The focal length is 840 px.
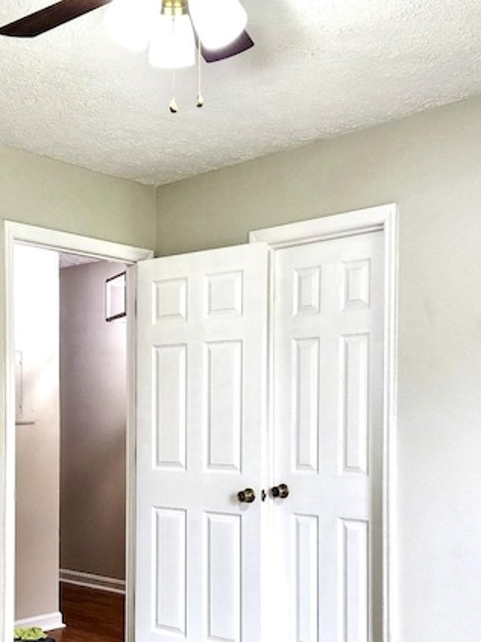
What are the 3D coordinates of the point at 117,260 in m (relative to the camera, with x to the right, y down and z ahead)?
(-0.61, -0.29, 4.17)

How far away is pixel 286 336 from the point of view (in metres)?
3.77

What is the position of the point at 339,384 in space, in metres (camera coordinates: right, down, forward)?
(0.41, 0.27, 3.58)

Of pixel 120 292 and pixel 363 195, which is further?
pixel 120 292

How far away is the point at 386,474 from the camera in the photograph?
3.29 meters

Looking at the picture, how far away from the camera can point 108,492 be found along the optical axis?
20.2ft

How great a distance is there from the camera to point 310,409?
3.66 meters

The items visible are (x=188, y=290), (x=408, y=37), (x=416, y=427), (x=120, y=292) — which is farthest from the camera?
(x=120, y=292)

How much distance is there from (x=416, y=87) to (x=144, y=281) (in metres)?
1.61

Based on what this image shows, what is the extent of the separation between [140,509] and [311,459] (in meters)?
0.94

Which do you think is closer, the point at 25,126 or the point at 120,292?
the point at 25,126

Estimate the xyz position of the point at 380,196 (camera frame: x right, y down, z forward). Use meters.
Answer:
(0.55, -0.49, 3.50)

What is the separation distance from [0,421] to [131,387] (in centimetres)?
83

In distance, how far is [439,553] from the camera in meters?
3.16

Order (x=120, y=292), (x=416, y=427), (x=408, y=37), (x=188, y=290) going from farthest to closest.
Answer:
(x=120, y=292) > (x=188, y=290) > (x=416, y=427) > (x=408, y=37)

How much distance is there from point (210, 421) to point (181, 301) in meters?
0.59

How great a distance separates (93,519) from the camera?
6244mm

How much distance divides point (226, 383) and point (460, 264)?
3.72 ft

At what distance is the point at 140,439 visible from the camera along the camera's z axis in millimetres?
4064

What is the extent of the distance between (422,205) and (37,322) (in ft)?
8.90

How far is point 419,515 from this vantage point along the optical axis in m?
3.22

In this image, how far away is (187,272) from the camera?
3989 mm

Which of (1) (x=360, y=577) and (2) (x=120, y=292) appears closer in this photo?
(1) (x=360, y=577)
